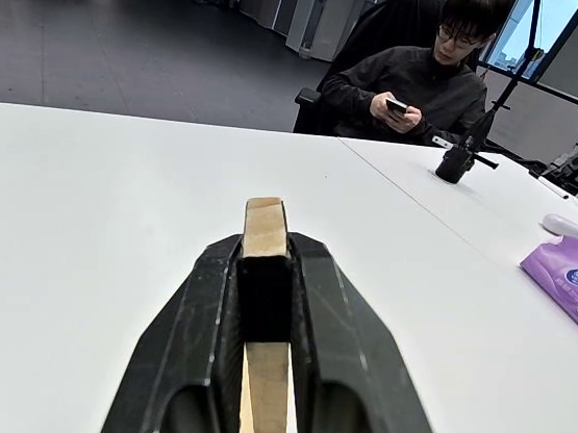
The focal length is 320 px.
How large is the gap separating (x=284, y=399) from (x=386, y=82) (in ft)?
4.349

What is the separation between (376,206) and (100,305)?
14.28 inches

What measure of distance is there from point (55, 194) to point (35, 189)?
0.015 m

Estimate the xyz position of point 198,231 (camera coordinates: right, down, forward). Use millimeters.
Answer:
(-85, 14, 292)

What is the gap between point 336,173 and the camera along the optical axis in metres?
0.502

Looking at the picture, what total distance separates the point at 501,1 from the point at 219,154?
3.585 feet

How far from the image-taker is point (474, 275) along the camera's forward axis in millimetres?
398

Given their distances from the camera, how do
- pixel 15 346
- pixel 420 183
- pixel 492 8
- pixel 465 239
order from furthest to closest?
pixel 492 8 → pixel 420 183 → pixel 465 239 → pixel 15 346

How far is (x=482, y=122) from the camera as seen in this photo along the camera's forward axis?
1.976 ft

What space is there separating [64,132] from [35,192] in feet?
0.368

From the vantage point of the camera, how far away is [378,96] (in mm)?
1138

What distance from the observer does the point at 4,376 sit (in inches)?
6.06

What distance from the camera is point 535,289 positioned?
1.374ft

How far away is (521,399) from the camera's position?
0.267 metres

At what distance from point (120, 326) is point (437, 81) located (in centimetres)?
131.5

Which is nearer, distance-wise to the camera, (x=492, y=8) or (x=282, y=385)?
(x=282, y=385)

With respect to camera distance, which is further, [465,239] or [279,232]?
[465,239]

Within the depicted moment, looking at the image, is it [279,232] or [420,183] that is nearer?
[279,232]

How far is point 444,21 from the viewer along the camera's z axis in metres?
1.085

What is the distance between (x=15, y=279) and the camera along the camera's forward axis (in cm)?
19.6

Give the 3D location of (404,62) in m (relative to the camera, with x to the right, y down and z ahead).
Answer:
(0.423, -0.565, 1.215)

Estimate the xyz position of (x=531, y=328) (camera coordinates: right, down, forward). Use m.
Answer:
(0.256, 0.119, 0.350)

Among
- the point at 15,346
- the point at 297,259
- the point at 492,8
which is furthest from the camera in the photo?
the point at 492,8
